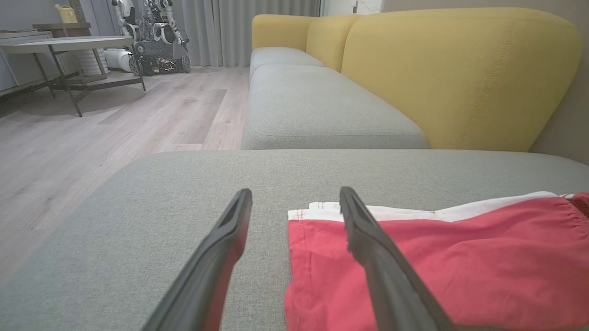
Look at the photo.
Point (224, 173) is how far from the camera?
~14.5 in.
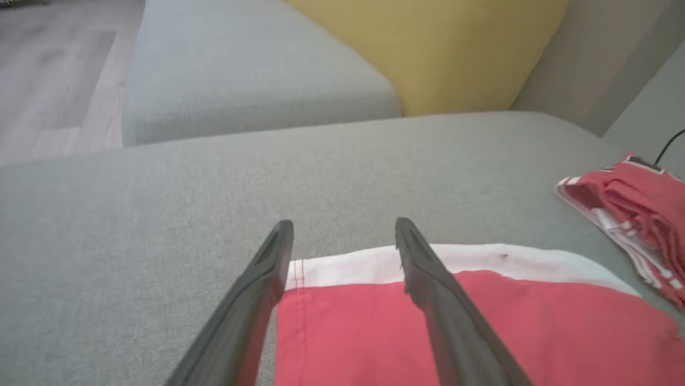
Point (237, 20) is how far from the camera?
~26.8 in.
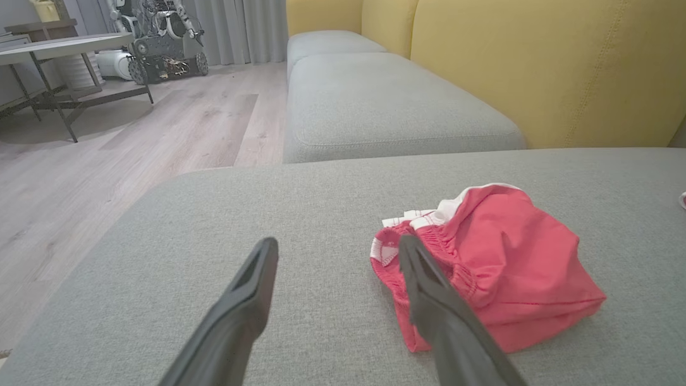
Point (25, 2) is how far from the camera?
~89.9 in.
